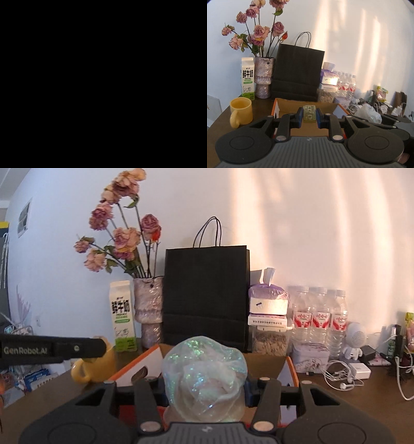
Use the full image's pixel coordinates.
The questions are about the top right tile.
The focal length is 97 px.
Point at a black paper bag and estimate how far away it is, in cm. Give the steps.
Location: (297, 73)
Edge pixels: (273, 70), (320, 77)
Size in the image = √((320 − 273)² + (77 − 70)²) = 48 px
Actual size ≈ 25.9 cm
Distance from the camera = focal length × actual size ÷ size in the image = 97 × 25.9 ÷ 48 = 52.3 cm
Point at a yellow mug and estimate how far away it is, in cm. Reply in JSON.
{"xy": [241, 111], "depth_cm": 27.0}
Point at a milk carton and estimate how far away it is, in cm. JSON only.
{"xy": [247, 78], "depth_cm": 42.6}
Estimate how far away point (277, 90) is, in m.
0.527
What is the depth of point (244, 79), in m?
0.415
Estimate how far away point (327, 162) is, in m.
0.038
